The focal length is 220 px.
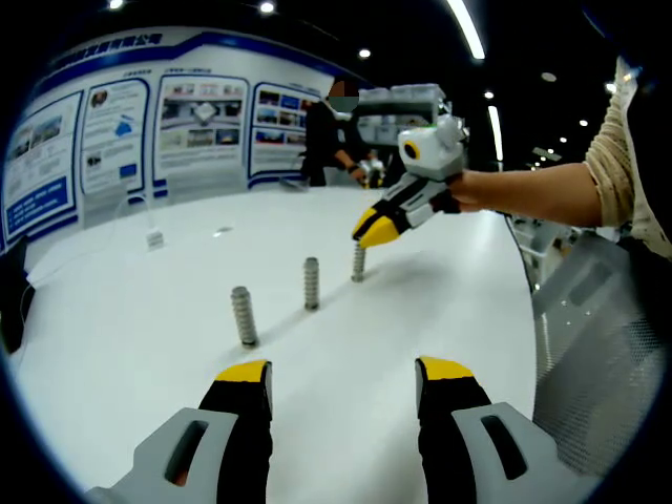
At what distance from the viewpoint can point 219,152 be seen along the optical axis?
1.744 m

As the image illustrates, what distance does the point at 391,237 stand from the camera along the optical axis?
10.31 inches

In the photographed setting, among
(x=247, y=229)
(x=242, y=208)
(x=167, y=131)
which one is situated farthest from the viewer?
(x=167, y=131)

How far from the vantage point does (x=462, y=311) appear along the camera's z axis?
243mm

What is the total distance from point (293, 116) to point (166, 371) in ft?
8.823

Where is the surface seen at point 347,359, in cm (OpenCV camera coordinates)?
(0.7, 8.6, 17.4)

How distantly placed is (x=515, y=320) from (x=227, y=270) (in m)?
0.409

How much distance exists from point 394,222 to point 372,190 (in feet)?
4.192

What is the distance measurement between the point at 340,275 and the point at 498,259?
381 mm

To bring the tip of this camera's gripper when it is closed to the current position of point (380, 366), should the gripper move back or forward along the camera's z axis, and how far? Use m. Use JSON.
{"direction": "forward", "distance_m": 0.053}

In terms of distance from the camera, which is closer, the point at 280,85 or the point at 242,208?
the point at 242,208

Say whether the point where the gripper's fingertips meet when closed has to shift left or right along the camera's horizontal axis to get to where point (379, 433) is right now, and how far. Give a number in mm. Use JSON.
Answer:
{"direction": "right", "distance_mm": 23}

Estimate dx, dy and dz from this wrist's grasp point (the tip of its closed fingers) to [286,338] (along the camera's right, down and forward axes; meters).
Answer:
(-0.052, 0.016, 0.076)

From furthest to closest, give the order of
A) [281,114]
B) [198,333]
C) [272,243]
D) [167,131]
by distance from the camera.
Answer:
[281,114], [167,131], [272,243], [198,333]

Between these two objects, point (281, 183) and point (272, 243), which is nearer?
point (272, 243)

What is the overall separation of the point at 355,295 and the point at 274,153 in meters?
2.375

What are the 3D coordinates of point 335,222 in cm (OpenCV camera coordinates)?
(-1.0, -9.3, 58.3)

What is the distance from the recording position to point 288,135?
222.0 cm

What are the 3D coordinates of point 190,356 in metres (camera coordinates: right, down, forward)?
(-0.130, 0.087, 0.149)

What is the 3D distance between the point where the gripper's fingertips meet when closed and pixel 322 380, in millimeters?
54

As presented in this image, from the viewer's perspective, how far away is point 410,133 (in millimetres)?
238

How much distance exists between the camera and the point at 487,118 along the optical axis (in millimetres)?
3268

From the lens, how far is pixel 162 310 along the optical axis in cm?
19.3

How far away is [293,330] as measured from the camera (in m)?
0.204

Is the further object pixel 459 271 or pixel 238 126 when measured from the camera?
pixel 238 126

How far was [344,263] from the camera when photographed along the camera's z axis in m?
0.353

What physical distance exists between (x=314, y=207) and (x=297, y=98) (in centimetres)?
219.5
